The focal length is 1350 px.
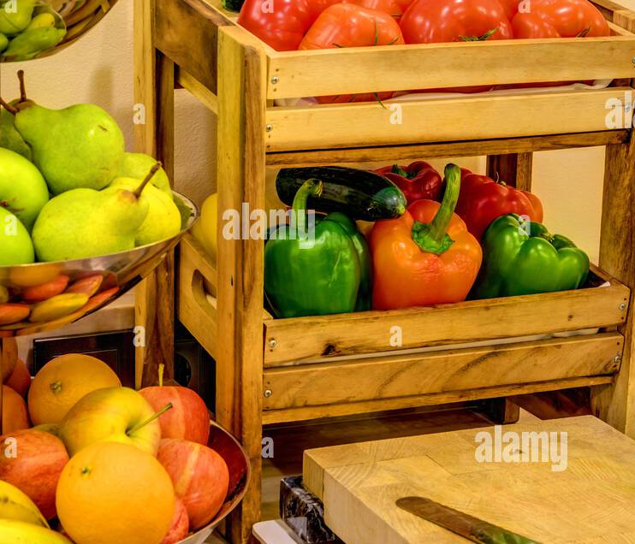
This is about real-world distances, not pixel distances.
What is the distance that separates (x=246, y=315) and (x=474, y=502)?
26 cm

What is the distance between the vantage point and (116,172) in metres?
1.09

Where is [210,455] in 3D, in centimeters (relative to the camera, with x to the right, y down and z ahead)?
(-9, 16, 114)

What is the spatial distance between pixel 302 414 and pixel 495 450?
18 centimetres

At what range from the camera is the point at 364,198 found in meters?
1.33

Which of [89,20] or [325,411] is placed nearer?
[89,20]

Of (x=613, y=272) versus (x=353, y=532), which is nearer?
(x=353, y=532)

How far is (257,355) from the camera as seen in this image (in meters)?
1.21

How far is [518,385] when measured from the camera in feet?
4.35

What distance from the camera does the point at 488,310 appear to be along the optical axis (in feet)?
4.22

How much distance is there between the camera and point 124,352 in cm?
157

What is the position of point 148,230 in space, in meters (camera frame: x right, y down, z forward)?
(-0.14, -0.03, 1.08)

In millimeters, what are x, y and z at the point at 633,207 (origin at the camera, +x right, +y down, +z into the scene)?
(312, -64, 1346)

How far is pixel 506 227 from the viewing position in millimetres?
1373

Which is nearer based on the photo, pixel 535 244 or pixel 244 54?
pixel 244 54

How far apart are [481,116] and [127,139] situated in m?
0.47

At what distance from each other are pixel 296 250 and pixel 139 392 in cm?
20

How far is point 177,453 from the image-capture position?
1.13 m

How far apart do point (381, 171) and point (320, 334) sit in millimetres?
332

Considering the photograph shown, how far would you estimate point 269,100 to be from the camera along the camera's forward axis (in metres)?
1.16

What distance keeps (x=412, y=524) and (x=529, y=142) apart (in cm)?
38
